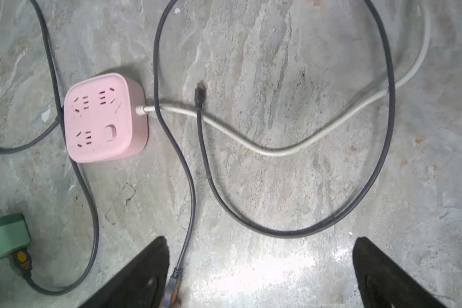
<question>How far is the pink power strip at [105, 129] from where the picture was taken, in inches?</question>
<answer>9.6 inches.</answer>
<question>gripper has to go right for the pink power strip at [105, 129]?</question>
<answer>No.</answer>
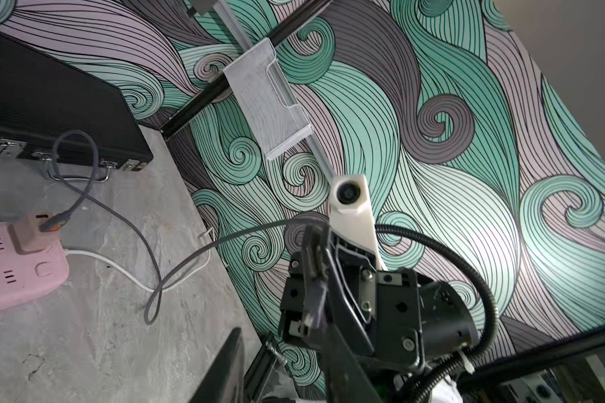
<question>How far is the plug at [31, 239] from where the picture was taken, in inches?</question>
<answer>11.2 inches.</answer>
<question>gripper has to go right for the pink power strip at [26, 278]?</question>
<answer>No.</answer>
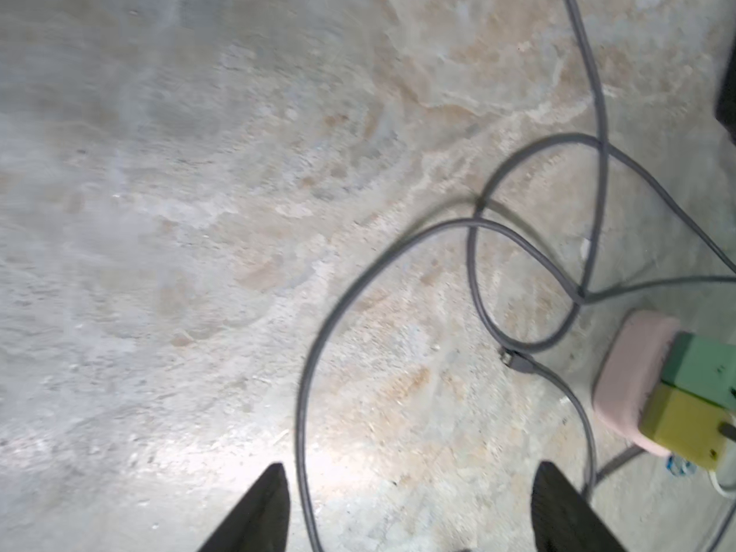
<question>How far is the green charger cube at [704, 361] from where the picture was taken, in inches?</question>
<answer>11.3 inches.</answer>
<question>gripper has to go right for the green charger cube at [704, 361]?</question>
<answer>Yes.</answer>
